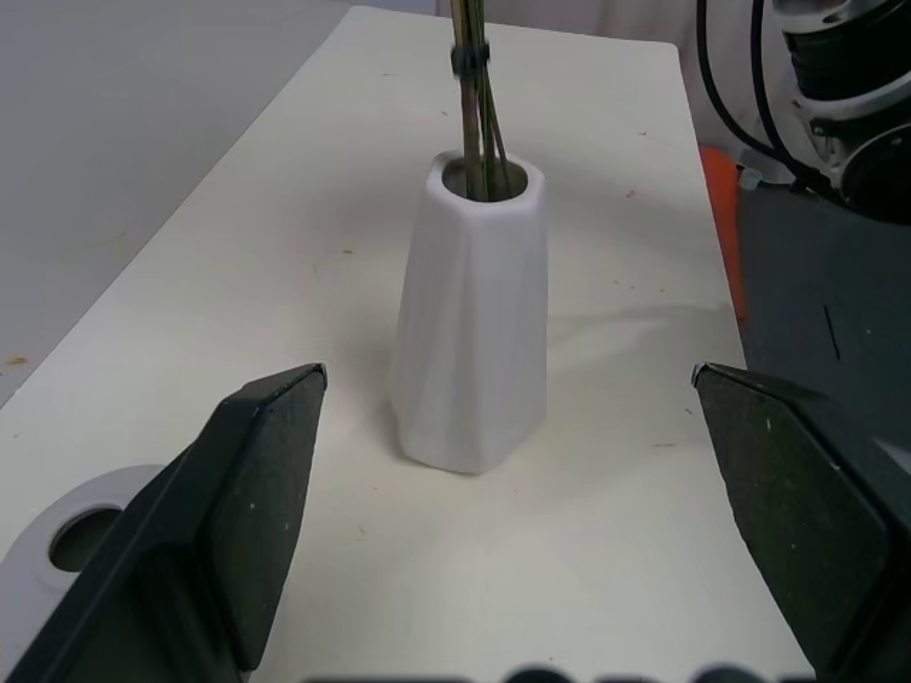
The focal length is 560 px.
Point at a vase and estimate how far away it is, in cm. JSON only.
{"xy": [470, 356], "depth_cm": 22.8}
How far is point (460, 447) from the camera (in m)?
0.26
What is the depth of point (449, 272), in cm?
20.1
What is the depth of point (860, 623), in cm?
6.3
